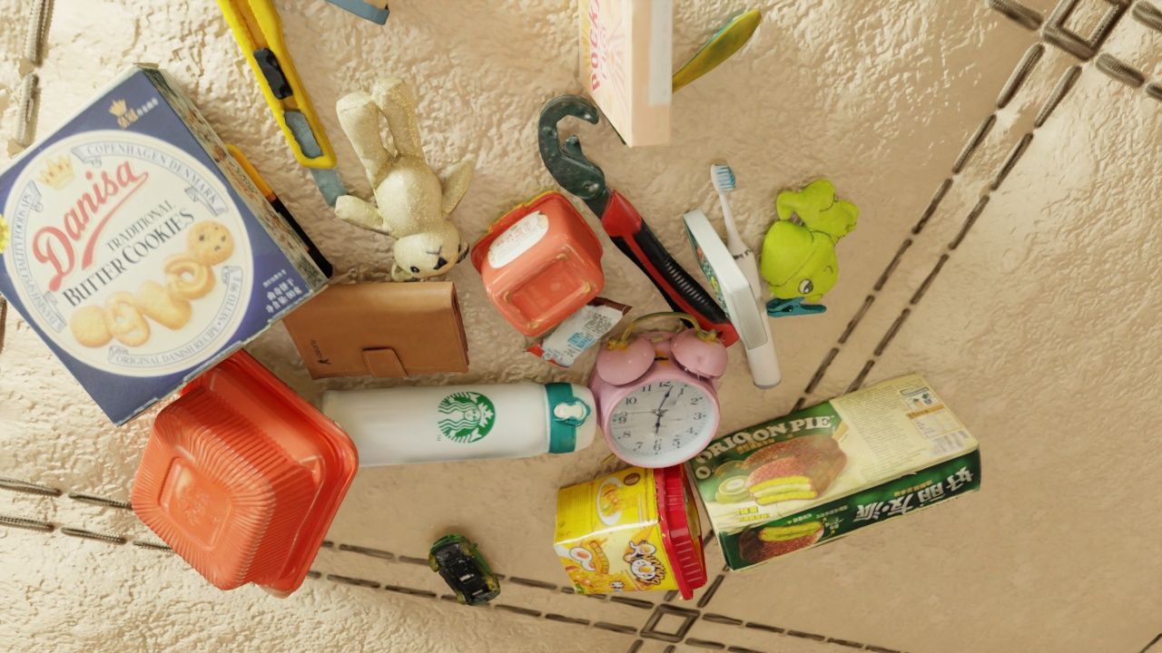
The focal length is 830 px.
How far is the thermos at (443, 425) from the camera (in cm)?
70.4
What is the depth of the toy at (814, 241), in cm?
69.0
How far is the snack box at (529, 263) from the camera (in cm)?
63.4
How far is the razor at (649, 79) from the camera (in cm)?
60.2
